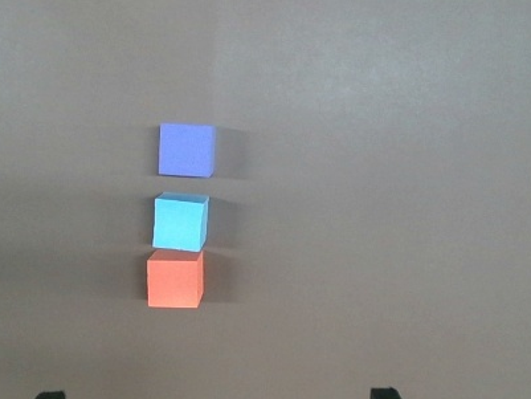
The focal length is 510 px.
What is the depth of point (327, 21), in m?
0.628
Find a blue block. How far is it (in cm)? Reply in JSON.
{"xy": [187, 146], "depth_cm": 60.1}
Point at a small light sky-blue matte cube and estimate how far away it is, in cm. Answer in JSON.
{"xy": [180, 215], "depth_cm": 62.2}
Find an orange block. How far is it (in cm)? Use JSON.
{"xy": [175, 272], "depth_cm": 63.3}
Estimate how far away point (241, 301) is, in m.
0.697
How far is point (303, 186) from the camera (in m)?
0.666
